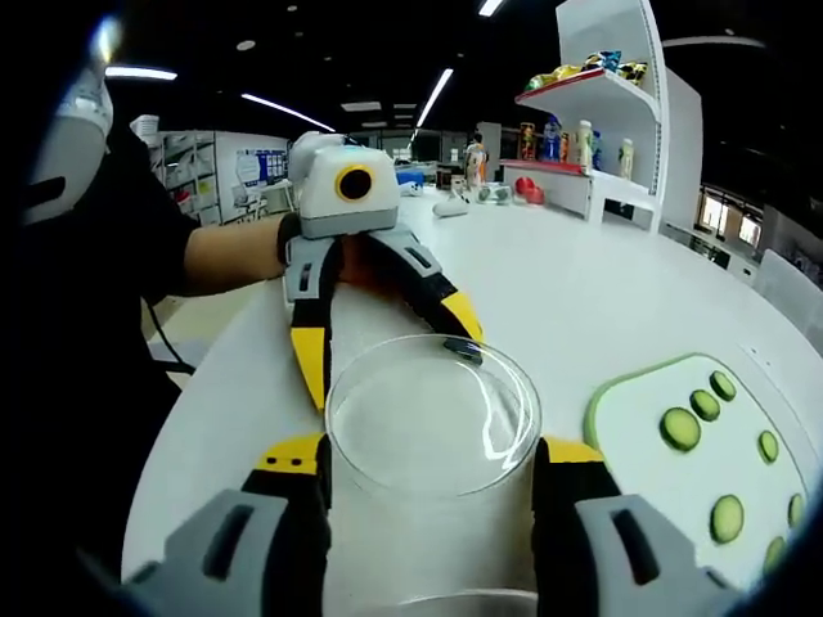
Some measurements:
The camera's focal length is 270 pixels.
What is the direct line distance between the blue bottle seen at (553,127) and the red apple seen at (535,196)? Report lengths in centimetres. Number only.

33.7

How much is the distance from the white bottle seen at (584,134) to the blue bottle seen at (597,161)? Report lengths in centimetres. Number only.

31.4

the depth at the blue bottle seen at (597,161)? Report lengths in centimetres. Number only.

84.9

